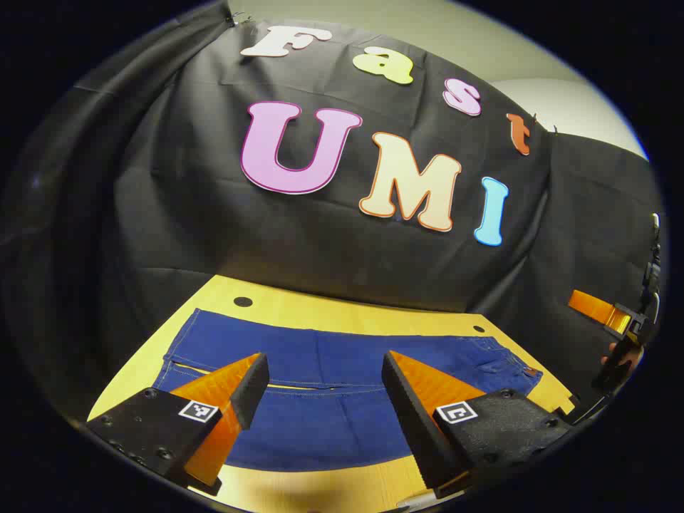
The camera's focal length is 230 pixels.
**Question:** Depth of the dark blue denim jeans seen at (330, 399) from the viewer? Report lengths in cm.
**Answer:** 29.7cm

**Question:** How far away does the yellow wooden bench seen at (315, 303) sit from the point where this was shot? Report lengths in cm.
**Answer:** 62.8cm

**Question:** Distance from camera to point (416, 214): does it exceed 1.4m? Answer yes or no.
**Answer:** no

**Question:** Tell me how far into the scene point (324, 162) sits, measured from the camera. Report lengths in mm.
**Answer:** 516mm

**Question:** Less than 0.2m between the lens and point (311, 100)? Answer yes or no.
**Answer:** no

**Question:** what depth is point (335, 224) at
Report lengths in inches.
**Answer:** 23.3in

